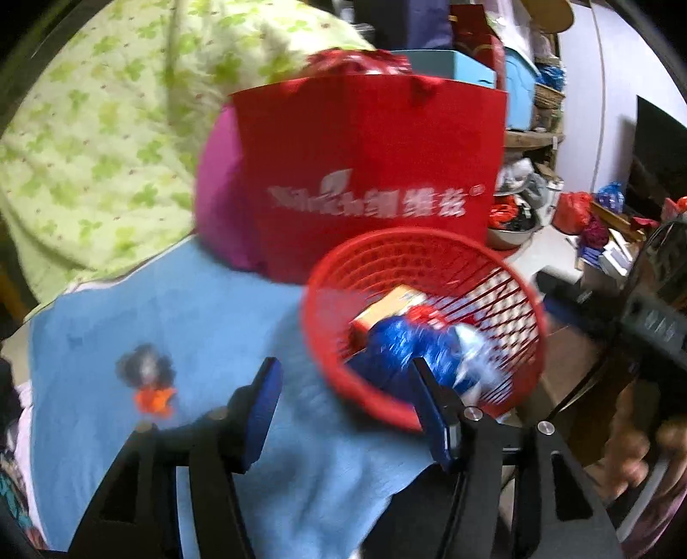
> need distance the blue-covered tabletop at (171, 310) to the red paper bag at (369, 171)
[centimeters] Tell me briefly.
roughly 43.3 centimetres
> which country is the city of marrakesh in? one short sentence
Marrakesh is in Morocco.
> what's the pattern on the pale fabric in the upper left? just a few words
green leafy shapes
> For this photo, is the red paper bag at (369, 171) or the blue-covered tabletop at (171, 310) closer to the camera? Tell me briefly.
The red paper bag sits closer.
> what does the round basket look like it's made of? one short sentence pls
It looks like it's made of plastic.
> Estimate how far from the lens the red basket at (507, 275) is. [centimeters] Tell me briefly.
Roughly 25.9 centimetres from the viewpoint.
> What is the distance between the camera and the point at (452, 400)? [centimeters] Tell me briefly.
Depth: 8.4 centimetres.
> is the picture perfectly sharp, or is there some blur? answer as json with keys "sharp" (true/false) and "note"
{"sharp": false, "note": "some areas look blurry, like the hand-held device on the right"}
